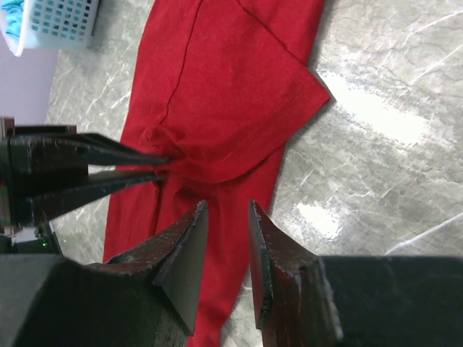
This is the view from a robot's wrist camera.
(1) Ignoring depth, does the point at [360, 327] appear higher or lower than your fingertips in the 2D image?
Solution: lower
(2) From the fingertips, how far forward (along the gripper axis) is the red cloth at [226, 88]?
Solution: 0.152 m
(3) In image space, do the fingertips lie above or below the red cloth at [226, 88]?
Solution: below
